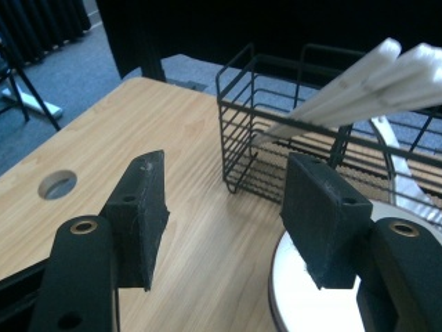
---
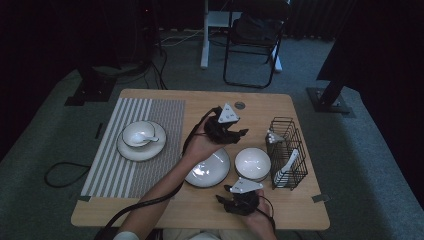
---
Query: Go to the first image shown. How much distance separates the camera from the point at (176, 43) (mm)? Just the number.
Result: 1423
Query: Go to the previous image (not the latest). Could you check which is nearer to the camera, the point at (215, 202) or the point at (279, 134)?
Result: point at (279, 134)
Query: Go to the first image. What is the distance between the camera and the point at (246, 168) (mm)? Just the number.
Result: 348
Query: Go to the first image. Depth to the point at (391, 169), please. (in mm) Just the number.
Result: 257
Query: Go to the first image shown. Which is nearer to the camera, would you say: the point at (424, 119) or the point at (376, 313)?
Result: point at (376, 313)
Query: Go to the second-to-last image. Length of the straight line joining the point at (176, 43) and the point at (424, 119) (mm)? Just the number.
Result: 1156
